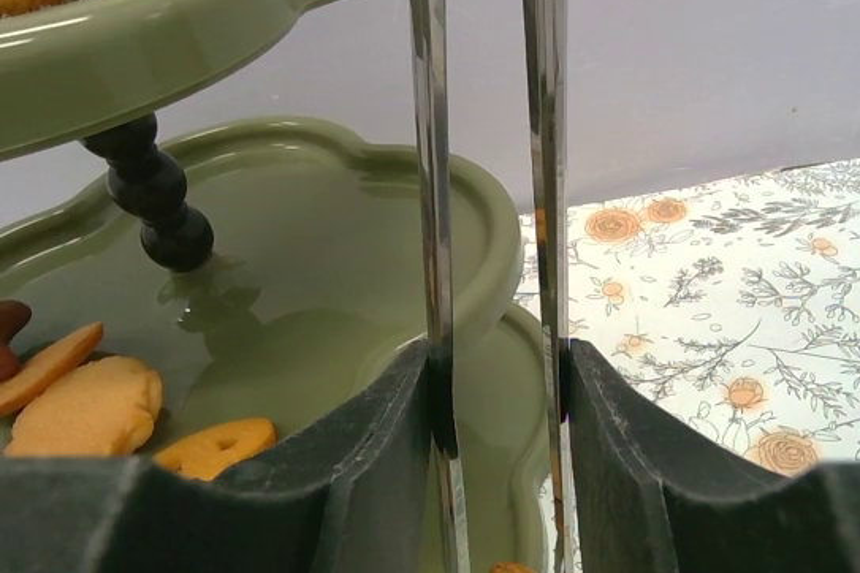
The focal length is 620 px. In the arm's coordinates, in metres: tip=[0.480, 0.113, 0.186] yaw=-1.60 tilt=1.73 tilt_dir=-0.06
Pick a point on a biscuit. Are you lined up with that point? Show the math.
Biscuit: pixel (100, 412)
Where the gripper would land if lowered vertically: (501, 357)
Error right in the image ≈ -0.119 m
Error up in the image ≈ 0.009 m (measured parallel to the ground, though from here the point appears below the landing spot)
Image right, in the arm's axes = (cos(yaw), sin(yaw)) = (cos(-1.60), sin(-1.60)) = (-0.029, -1.000)
Image up, in the arm's axes = (-sin(yaw), cos(yaw)) = (1.000, -0.029)
Move = error right × image right + error up × image up = -0.119 × (-0.029, -1.000) + 0.009 × (1.000, -0.029) = (0.012, 0.119) m
Goal = tip + move = (0.480, 0.113) + (0.012, 0.119) = (0.492, 0.232) m
Distance to move = √(0.012² + 0.119²) = 0.120 m
Lined up (within 0.02 m)? 0.120 ≥ 0.02, so no
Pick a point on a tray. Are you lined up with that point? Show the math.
Tray: pixel (89, 64)
Where the gripper would land if lowered vertically: (501, 357)
Error right in the image ≈ -0.051 m
Error up in the image ≈ -0.005 m (measured parallel to the ground, though from here the point appears above the landing spot)
Image right, in the arm's axes = (cos(yaw), sin(yaw)) = (cos(-1.60), sin(-1.60)) = (-0.029, -1.000)
Image up, in the arm's axes = (-sin(yaw), cos(yaw)) = (1.000, -0.029)
Move = error right × image right + error up × image up = -0.051 × (-0.029, -1.000) + (-0.005) × (1.000, -0.029) = (-0.004, 0.051) m
Goal = tip + move = (0.480, 0.113) + (-0.004, 0.051) = (0.476, 0.164) m
Distance to move = √((-0.004)² + 0.051²) = 0.051 m
Lined up (within 0.02 m)? 0.051 ≥ 0.02, so no
